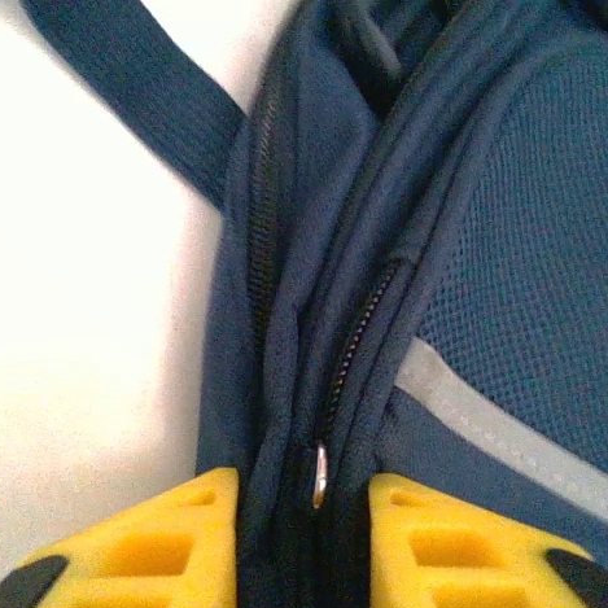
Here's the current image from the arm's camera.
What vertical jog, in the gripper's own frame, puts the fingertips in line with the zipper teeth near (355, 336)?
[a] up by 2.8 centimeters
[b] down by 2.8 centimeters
a
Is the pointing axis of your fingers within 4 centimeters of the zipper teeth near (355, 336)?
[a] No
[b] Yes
b
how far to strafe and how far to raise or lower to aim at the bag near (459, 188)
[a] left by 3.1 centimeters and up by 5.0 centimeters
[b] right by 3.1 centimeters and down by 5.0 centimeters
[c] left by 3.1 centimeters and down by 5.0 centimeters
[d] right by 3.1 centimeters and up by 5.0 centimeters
d
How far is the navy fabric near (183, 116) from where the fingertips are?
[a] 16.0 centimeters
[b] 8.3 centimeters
b
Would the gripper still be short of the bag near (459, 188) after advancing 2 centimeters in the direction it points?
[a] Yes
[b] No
a
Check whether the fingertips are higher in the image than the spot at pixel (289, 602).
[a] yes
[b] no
a
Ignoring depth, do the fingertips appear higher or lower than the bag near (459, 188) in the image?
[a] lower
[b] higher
a
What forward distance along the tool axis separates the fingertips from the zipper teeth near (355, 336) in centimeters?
1.2 centimeters
